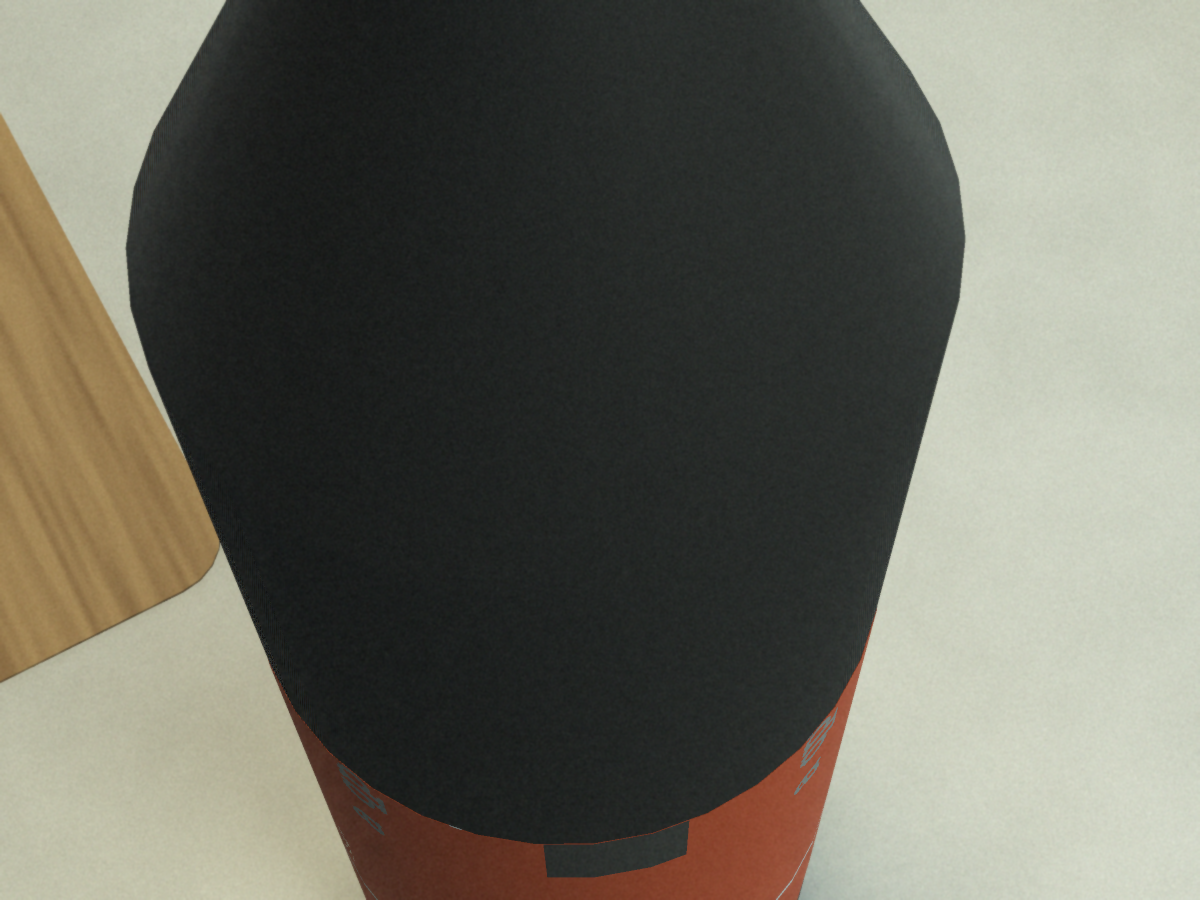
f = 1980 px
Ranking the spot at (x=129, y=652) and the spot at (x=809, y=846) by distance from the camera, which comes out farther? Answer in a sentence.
When the spot at (x=129, y=652) and the spot at (x=809, y=846) are compared by camera distance, the farther is the spot at (x=129, y=652).

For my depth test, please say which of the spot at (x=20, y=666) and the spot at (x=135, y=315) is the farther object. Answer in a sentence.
Of the spot at (x=20, y=666) and the spot at (x=135, y=315), the more distant from the viewpoint is the spot at (x=20, y=666).

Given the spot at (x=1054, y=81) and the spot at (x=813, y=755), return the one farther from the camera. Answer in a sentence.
Between the spot at (x=1054, y=81) and the spot at (x=813, y=755), the greater distance from the camera belongs to the spot at (x=1054, y=81).

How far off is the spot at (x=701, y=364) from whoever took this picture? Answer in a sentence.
The camera's distance to the spot at (x=701, y=364) comes out to 17.7cm.

